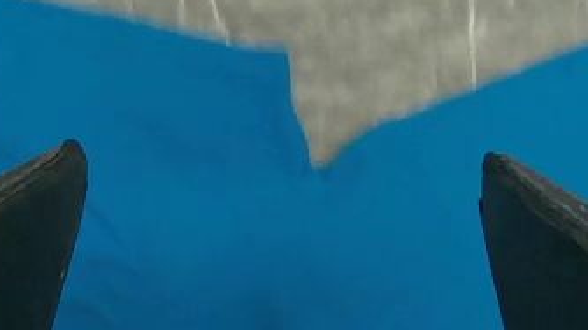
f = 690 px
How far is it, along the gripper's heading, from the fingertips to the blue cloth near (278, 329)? about 4.6 cm
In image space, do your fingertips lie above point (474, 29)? no
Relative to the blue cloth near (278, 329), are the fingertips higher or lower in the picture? higher
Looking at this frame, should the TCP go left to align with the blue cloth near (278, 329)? yes
